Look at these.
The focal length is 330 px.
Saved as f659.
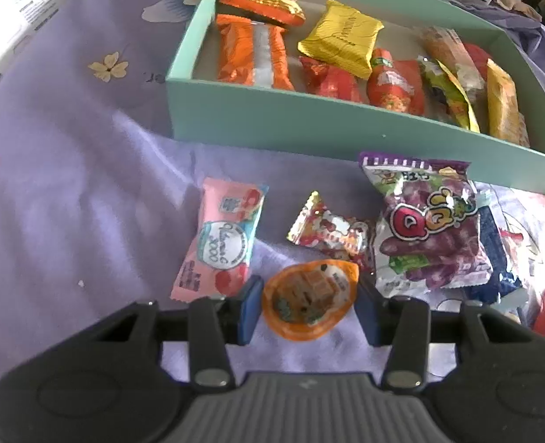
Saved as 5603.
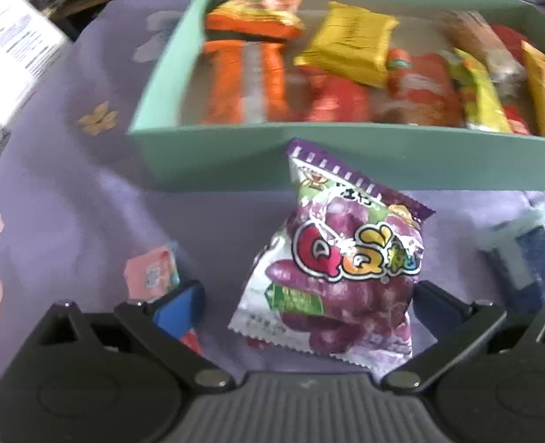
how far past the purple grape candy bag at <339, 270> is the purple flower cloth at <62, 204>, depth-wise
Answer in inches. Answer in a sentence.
The gap is 2.8 inches.
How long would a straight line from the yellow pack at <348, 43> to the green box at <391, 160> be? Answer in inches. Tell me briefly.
About 4.9 inches.
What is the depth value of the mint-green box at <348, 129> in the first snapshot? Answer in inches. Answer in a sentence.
It's about 8.0 inches away.
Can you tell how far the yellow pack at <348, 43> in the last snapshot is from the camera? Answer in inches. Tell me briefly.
Maybe 8.9 inches.
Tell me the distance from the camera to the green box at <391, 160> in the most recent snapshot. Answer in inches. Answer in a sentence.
I'd estimate 6.4 inches.
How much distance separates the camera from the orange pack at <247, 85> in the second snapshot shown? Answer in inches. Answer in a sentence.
The orange pack at <247, 85> in the second snapshot shown sits about 8.2 inches away.
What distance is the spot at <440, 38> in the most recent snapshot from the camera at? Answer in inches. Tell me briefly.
Depth: 10.4 inches.
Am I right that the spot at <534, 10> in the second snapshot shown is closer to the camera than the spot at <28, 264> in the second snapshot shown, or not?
No
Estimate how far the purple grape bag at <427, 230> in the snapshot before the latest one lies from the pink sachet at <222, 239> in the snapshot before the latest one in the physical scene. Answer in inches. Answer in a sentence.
That's roughly 5.1 inches.
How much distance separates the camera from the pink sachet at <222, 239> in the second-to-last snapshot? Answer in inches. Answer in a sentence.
The pink sachet at <222, 239> in the second-to-last snapshot sits about 7.1 inches away.
